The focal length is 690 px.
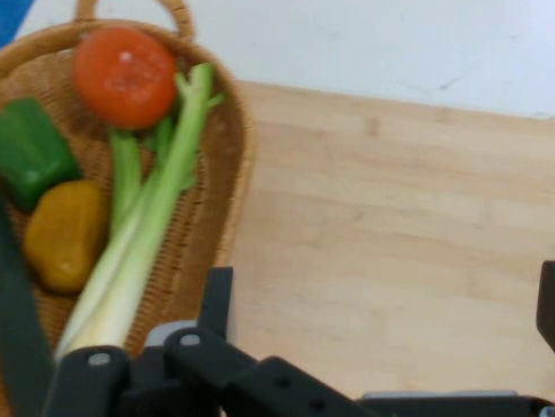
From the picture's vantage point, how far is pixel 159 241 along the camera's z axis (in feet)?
1.778

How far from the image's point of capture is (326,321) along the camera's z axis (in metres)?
0.559

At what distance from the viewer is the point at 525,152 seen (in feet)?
2.086

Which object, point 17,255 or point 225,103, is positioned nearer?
point 17,255

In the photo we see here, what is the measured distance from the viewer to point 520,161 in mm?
631

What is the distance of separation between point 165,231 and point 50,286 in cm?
9.6

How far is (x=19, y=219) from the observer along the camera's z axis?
1.960 ft

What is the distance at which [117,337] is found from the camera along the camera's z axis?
0.492 meters

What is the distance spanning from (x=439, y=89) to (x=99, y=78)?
0.331 metres

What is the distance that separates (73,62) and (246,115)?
15.4 centimetres

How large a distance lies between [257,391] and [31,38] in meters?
0.569

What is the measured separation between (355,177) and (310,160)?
0.045 meters

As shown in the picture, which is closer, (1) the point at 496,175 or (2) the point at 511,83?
(1) the point at 496,175

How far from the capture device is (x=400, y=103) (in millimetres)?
666

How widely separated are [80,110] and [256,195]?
0.190 metres

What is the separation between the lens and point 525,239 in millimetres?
592

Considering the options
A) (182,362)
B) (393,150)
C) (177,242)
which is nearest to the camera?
(182,362)

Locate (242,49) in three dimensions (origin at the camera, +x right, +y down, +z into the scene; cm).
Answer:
(-3.6, -16.6, 72.2)

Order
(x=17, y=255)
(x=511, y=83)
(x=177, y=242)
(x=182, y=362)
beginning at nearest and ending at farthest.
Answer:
(x=182, y=362), (x=17, y=255), (x=177, y=242), (x=511, y=83)

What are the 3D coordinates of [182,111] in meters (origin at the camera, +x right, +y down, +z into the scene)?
(-0.085, -0.086, 0.612)

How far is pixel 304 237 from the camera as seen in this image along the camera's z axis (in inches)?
23.43

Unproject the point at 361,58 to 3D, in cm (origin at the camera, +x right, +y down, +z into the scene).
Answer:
(8.7, -15.5, 71.3)
